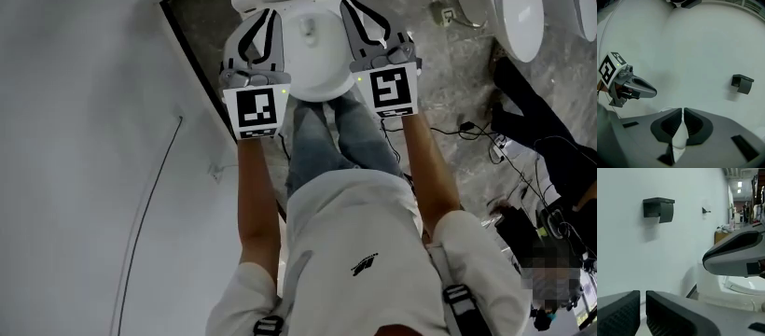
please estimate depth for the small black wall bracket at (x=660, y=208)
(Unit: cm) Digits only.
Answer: 54.9
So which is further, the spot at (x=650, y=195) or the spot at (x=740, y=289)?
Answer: spot at (x=740, y=289)
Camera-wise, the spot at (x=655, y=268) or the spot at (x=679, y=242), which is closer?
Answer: spot at (x=655, y=268)
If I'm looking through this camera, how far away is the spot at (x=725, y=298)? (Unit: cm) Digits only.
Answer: 106.5
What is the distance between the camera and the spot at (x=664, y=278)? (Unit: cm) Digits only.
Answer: 88.7
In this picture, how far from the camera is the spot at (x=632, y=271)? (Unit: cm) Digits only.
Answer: 57.8
